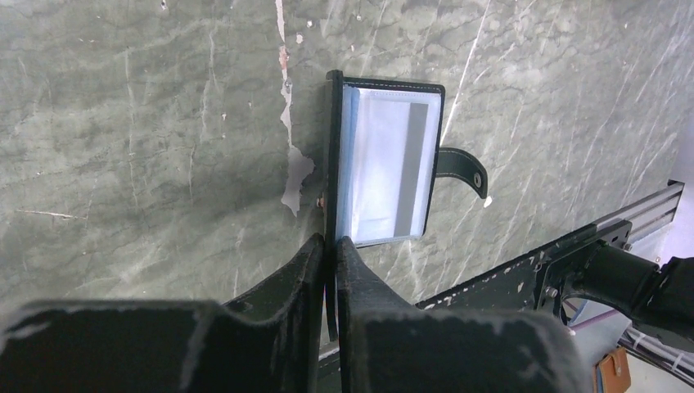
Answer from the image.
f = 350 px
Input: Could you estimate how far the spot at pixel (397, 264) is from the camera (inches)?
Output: about 10.2 in
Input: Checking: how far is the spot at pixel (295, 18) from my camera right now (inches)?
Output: about 6.6 in
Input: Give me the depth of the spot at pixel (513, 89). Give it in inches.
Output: about 10.5 in
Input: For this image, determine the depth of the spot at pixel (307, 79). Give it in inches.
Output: about 7.1 in
